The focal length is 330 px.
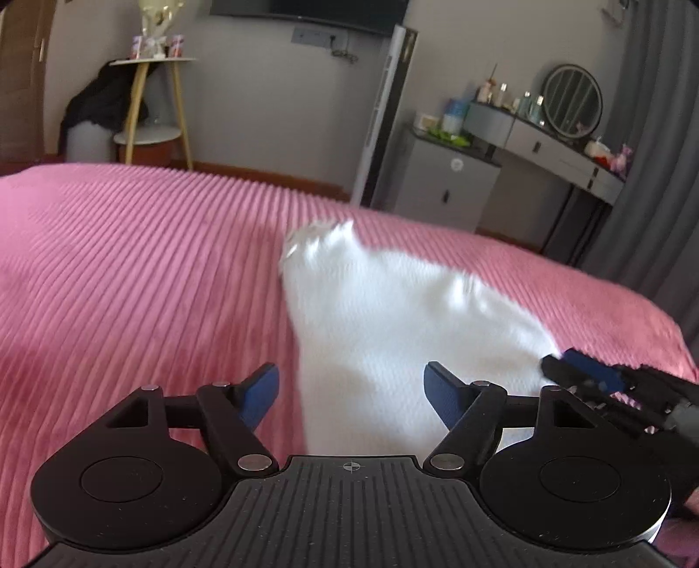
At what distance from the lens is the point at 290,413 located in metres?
0.190

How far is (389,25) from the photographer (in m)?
1.141

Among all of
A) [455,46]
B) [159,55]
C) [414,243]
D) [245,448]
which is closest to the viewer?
[245,448]

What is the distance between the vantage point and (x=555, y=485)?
48 millimetres

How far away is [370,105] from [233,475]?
173.3cm

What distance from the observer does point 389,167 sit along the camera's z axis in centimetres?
144.1

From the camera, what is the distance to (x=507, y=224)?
5.766 feet

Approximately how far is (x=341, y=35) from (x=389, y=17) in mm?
265

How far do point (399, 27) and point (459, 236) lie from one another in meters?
1.181

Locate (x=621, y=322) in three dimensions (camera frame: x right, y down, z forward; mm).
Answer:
(441, 51, 395)

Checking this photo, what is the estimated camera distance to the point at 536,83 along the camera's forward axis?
1246mm

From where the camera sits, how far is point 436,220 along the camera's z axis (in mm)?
1365

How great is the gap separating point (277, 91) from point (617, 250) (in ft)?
6.272

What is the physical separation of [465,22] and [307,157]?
112.9 centimetres

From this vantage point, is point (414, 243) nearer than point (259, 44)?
Yes

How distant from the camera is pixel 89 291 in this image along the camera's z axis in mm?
217

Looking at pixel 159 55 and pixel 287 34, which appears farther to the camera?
pixel 287 34

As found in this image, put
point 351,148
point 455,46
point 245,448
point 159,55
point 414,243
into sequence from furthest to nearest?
1. point 351,148
2. point 455,46
3. point 159,55
4. point 414,243
5. point 245,448

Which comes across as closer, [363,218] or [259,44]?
[363,218]

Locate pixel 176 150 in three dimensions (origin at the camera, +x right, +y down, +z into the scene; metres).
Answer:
(-1.045, -0.837, 1.602)

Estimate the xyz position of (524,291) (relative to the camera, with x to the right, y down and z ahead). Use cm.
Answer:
(22.2, 0.0, 37.9)

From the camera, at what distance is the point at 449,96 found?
1.356 metres

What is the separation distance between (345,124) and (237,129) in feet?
1.967
